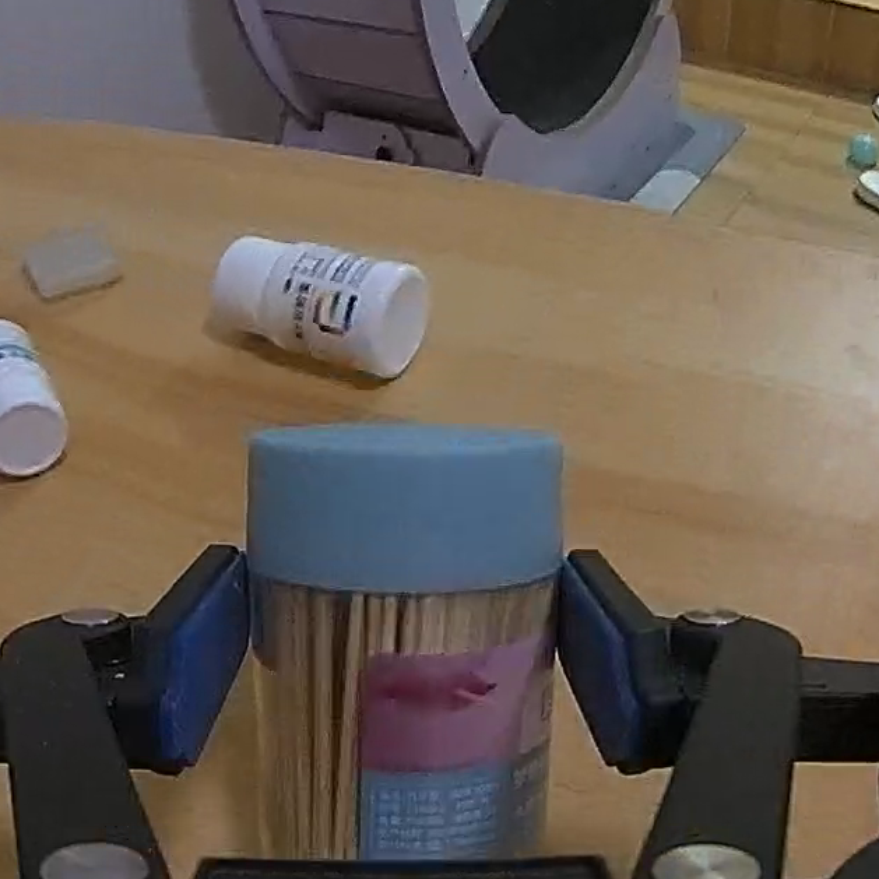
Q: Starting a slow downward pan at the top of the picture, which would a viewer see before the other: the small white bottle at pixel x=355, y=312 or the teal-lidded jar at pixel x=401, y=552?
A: the small white bottle
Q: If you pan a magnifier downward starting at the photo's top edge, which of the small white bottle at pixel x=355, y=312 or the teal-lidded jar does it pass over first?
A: the small white bottle
